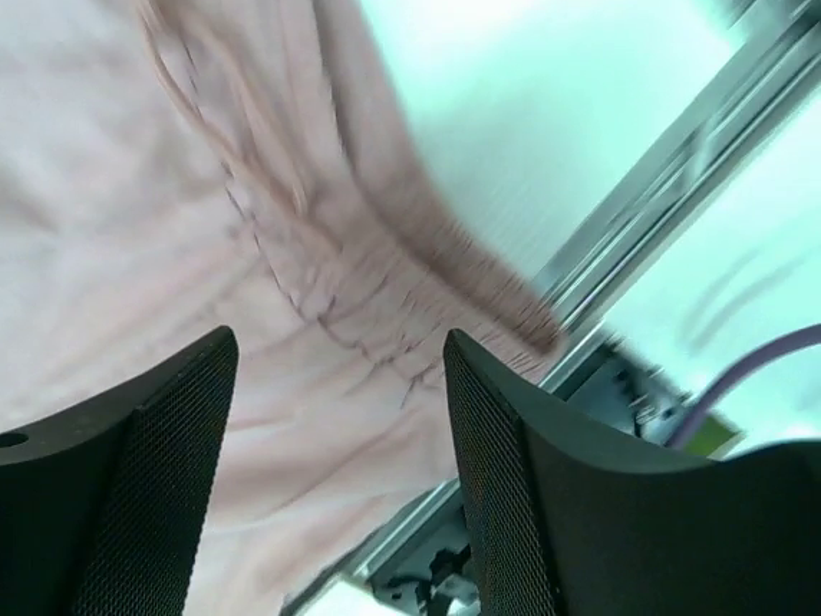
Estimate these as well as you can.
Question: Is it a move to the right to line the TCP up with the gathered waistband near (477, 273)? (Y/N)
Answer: Y

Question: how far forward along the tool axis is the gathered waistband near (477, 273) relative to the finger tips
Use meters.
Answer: approximately 0.087 meters

